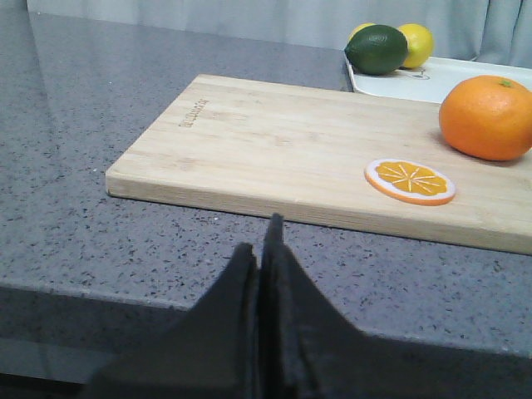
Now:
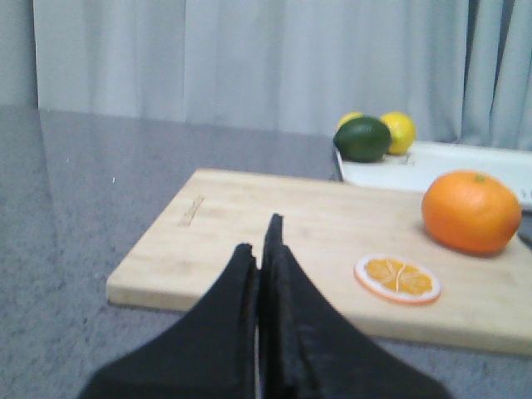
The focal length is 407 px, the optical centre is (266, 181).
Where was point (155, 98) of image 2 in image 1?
[152, 2]
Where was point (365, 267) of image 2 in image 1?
[376, 169]
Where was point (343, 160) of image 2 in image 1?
[355, 72]
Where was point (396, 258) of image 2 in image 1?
[409, 163]
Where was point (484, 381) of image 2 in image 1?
[495, 277]
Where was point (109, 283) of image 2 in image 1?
[108, 177]
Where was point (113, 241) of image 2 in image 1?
[112, 139]
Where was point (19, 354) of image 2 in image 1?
[16, 238]
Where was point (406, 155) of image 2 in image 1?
[422, 69]
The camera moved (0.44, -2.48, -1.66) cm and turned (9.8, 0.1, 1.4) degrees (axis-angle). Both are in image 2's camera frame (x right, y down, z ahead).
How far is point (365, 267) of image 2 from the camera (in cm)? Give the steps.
Same point in image 1: (376, 169)
Lens distortion: small
With the camera's turn undone = (376, 169) rotated by (-9.8, -0.1, -1.4) degrees = (377, 236)
Shift in y = 236 - 267 = -31 px
Pixels from centre = 236 - 181 = 55 px
Depth = (focal length * move down - pixels from centre * move ahead) / shift = (407 * (-2.48) - 55 * (-1.66)) / (-31) = (-1009.36 - (-91.3)) / (-31) = -918.06 / (-31) = 29.6 cm
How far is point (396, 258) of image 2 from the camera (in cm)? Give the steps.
Same point in image 1: (409, 163)
Lens distortion: small
With the camera's turn undone = (409, 163) rotated by (-9.8, -0.1, -1.4) degrees = (409, 229)
Shift in y = 229 - 258 = -29 px
Pixels from centre = 229 - 181 = 48 px
Depth = (focal length * move down - pixels from centre * move ahead) / shift = (407 * (-2.48) - 48 * (-1.66)) / (-29) = (-1009.36 - (-79.68)) / (-29) = -929.68 / (-29) = 32.1 cm
